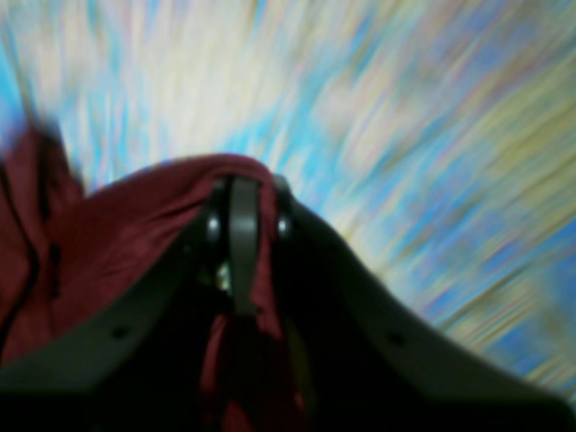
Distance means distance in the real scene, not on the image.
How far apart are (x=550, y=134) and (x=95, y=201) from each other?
0.31m

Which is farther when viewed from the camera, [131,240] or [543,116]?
[543,116]

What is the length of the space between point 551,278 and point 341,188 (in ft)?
0.48

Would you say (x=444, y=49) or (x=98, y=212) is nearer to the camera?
(x=98, y=212)

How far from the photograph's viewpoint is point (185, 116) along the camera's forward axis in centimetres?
23.9

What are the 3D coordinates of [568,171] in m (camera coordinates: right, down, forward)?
(0.190, -0.030, 0.242)

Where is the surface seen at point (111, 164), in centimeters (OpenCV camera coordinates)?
(-13.1, -3.8, 23.2)

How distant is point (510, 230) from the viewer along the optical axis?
23.5 cm

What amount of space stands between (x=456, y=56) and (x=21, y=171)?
320 millimetres

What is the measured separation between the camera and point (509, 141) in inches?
9.59

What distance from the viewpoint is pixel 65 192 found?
8.19 inches

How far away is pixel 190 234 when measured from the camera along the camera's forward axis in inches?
3.52

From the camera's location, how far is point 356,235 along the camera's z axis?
231 millimetres

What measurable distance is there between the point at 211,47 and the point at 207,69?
0.02 metres

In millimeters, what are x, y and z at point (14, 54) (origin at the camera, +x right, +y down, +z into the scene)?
(-219, -130, 241)

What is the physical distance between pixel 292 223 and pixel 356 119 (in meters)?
0.17

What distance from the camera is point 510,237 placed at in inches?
9.22

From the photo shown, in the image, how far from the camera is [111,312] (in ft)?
0.20

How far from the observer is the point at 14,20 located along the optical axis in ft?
0.80

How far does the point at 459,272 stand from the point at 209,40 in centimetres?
24.5
